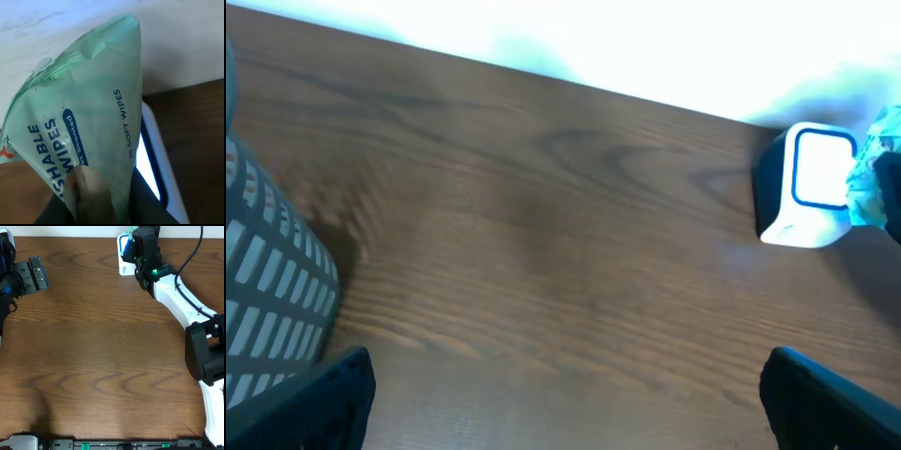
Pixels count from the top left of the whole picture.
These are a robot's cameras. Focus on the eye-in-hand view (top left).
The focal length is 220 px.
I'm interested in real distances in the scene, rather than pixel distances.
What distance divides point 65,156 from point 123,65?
0.038 metres

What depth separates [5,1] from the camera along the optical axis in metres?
0.159

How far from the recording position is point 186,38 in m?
0.207

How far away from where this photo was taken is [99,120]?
0.075 m

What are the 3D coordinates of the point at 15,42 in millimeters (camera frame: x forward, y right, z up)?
(191, -86, 62)

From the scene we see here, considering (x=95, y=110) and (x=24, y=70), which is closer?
(x=95, y=110)

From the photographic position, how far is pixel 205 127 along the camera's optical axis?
24.4cm

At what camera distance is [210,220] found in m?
0.201

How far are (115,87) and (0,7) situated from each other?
14.0cm

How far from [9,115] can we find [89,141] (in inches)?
1.12

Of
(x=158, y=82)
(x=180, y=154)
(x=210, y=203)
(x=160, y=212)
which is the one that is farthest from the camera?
(x=158, y=82)

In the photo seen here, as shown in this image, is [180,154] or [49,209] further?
[180,154]

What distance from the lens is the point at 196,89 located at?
26.9cm

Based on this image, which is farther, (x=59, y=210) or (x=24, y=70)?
(x=24, y=70)

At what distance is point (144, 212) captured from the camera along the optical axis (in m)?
0.065

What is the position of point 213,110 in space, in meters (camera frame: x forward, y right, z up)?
(0.250, 0.110, 0.002)

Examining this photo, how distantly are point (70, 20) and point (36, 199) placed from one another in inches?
7.71

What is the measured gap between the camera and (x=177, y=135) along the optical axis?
9.72 inches

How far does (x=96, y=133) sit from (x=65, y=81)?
20 millimetres

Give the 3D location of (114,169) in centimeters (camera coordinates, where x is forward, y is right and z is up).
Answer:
(7.5, 0.1, -1.9)

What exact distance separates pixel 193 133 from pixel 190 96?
0.156 feet

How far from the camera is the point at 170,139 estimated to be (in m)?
0.247

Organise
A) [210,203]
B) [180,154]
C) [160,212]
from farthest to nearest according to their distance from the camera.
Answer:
1. [180,154]
2. [210,203]
3. [160,212]
